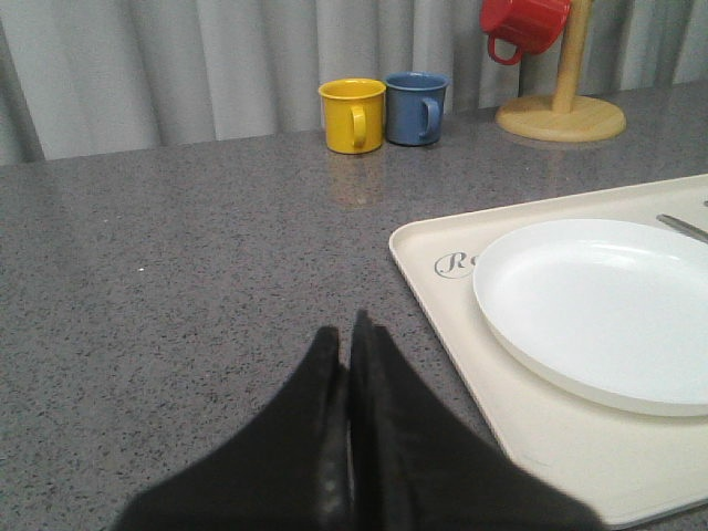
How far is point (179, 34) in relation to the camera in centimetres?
61.8

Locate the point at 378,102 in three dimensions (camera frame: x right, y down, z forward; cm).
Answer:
(2.6, -15.2, 59.6)

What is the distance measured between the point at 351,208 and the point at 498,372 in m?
0.233

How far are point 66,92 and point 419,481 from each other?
66.1cm

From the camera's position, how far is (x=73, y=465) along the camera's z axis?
0.900 feet

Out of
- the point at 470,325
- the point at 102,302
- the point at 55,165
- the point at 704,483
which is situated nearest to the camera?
the point at 704,483

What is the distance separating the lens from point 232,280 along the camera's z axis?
0.409 m

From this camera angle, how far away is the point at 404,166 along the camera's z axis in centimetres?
58.3

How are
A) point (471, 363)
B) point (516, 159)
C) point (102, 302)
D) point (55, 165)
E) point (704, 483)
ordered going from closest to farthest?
point (704, 483), point (471, 363), point (102, 302), point (516, 159), point (55, 165)

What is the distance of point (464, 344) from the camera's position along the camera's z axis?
337mm

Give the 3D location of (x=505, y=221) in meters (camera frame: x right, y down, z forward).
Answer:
(0.127, -0.016, 0.461)

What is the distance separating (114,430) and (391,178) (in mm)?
354

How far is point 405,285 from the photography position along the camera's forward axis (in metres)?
0.395

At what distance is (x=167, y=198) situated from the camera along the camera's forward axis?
1.764 feet

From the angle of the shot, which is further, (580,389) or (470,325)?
(470,325)

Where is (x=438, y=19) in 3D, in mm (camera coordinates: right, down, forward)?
(101, -268, 660)

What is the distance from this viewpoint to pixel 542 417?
0.939 ft

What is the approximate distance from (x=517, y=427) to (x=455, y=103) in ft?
1.763

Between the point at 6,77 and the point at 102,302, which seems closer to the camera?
the point at 102,302

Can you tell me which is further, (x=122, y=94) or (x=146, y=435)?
(x=122, y=94)

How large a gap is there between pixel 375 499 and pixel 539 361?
9.56 inches

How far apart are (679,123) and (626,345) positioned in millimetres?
445

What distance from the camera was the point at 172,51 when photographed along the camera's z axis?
2.057 feet
